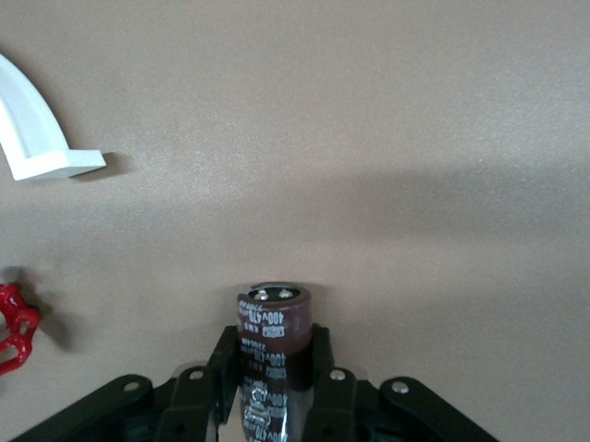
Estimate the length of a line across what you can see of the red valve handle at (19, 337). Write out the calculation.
Physical size ≈ 3.4 cm
Edge pixels: (19, 293), (19, 366)
Size in pixels = 366 - 293 = 73 px
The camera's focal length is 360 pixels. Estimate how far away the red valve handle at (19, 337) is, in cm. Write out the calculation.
Depth = focal length × physical size / size in pixels = 360 × 3.4 / 73 = 16.8 cm
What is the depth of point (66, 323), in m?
0.175
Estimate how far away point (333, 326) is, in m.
0.161
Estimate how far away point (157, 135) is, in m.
0.159
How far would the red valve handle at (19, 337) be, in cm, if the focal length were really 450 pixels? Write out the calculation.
Depth = focal length × physical size / size in pixels = 450 × 3.4 / 73 = 21.0 cm
